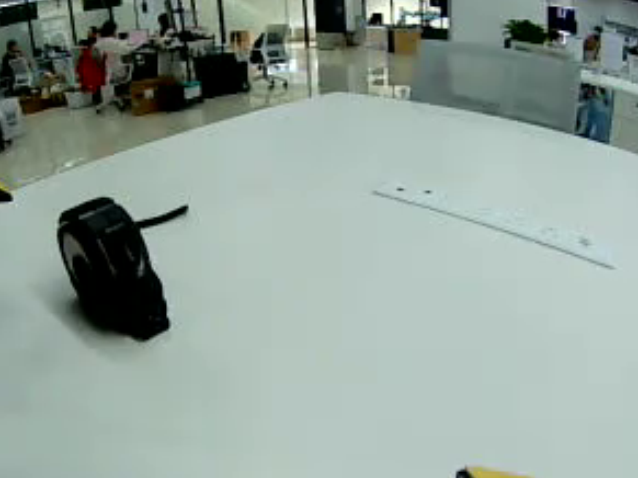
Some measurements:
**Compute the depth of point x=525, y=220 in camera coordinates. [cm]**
50.3 cm.

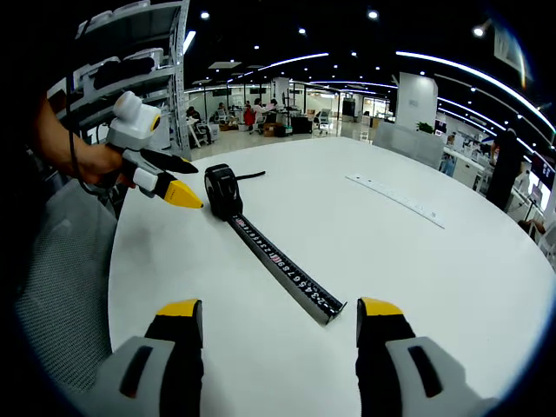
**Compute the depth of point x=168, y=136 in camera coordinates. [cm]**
103.9 cm.

